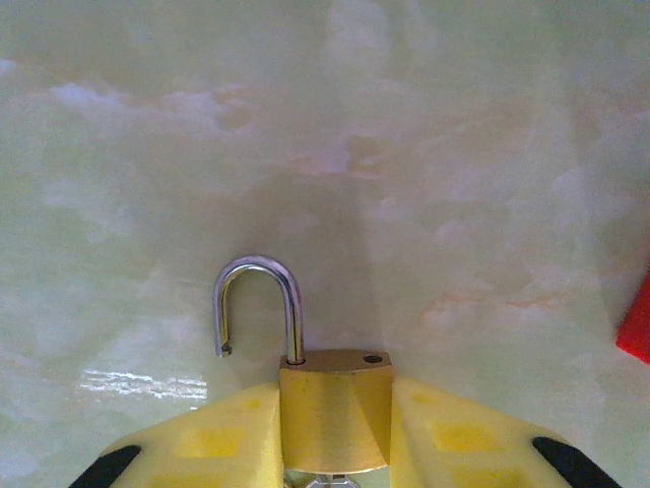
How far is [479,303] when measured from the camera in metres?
0.093

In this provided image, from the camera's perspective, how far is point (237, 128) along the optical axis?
8.5 centimetres

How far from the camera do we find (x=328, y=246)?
90 mm

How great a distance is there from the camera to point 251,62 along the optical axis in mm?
83

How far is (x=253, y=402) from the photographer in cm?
7.6

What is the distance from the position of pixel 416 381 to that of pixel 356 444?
0.018 m

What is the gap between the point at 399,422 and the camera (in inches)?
2.85

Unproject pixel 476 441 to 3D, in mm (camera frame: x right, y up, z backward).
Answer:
(24, -32, -64)

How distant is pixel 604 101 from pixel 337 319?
0.077 metres

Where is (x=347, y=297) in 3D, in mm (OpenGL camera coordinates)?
(5, -12, -92)

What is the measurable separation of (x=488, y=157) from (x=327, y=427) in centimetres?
6.7

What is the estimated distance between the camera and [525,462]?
5.6 centimetres

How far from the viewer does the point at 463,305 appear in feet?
0.305

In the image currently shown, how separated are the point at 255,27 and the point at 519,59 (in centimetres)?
5.7

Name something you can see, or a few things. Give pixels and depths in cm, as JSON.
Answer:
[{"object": "brass padlock", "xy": [335, 407], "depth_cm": 7.8}, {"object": "yellow padlock", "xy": [335, 384], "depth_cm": 7.8}]
